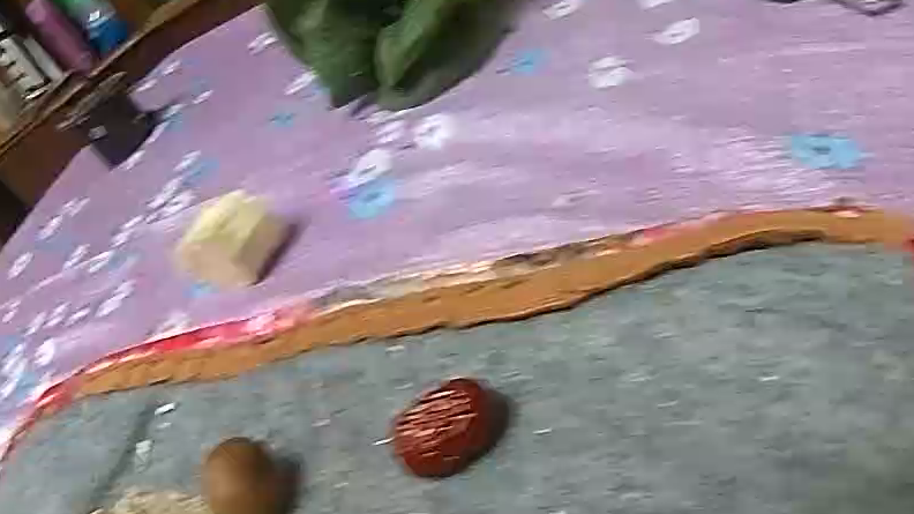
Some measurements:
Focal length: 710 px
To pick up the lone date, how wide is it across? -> Around 2.1 cm across.
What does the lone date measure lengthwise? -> Looks like 3.0 cm.
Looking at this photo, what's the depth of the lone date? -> I'd estimate 17.0 cm.
